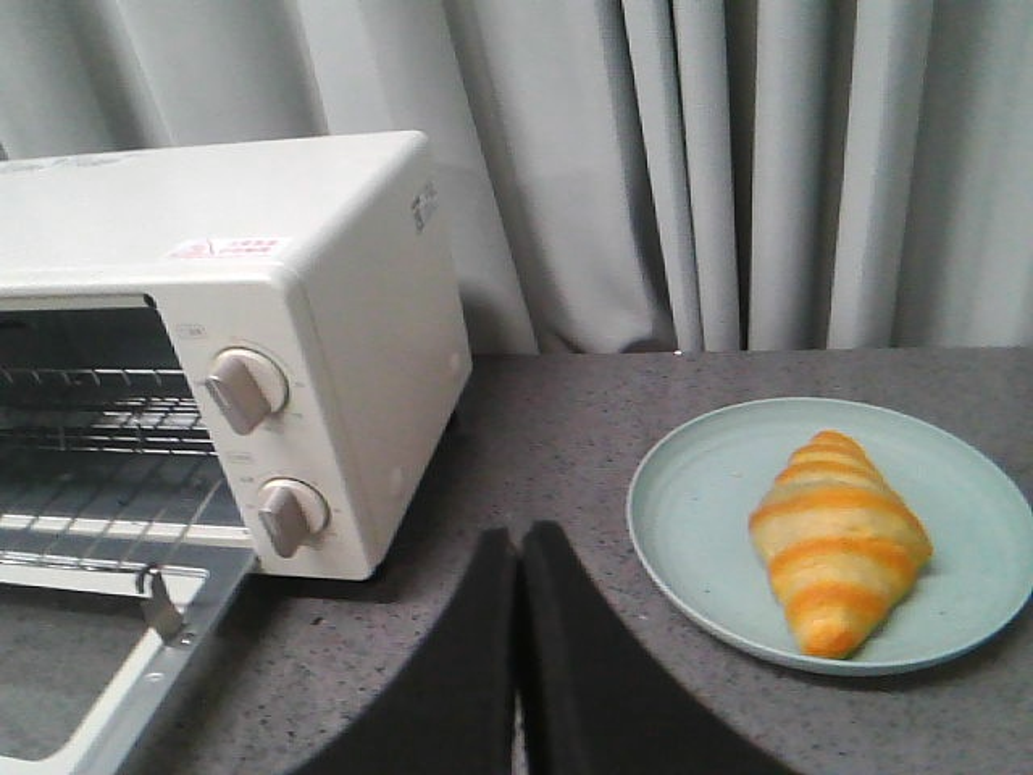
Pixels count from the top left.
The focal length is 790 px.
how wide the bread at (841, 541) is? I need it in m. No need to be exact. Somewhere near 0.08 m.
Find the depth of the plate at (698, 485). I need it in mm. Roughly 472 mm from the viewpoint.
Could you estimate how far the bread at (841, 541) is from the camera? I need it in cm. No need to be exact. 37 cm, roughly.
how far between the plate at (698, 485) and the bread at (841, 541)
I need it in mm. Straight line: 111 mm.
